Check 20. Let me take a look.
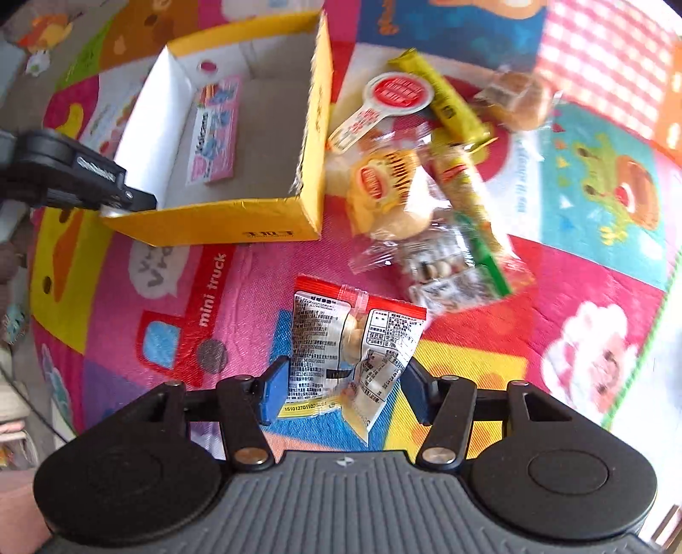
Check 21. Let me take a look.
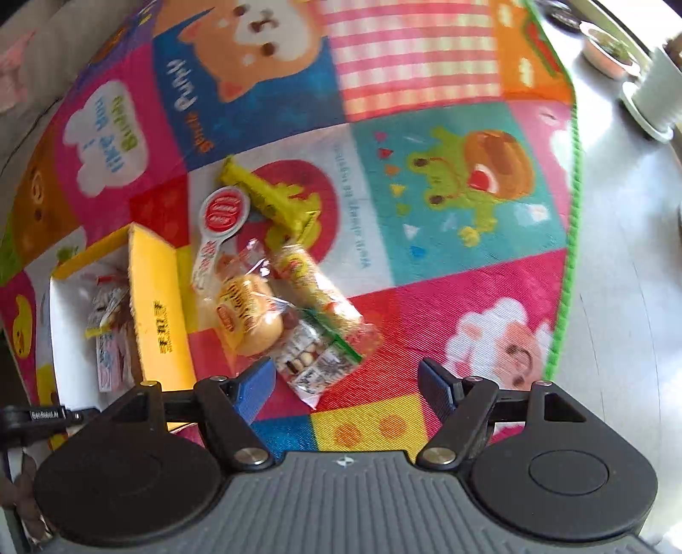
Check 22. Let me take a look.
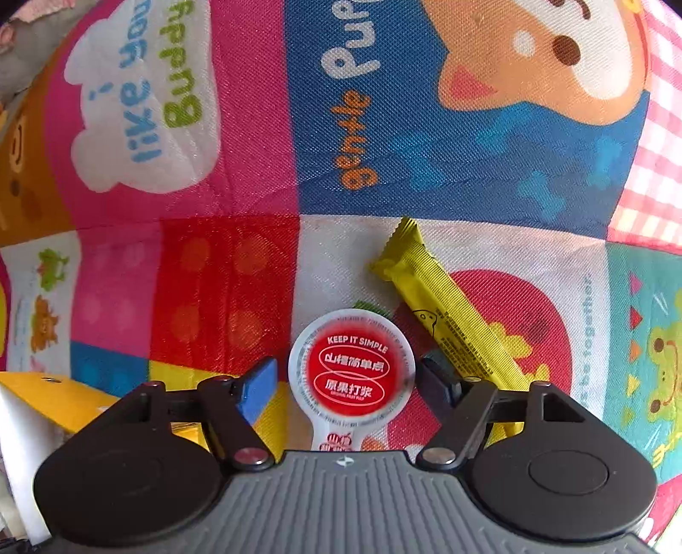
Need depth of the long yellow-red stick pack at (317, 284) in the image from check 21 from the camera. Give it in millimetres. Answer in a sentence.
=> I'd say 271 millimetres.
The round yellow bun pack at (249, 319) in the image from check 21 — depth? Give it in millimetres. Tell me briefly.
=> Maybe 251 millimetres.
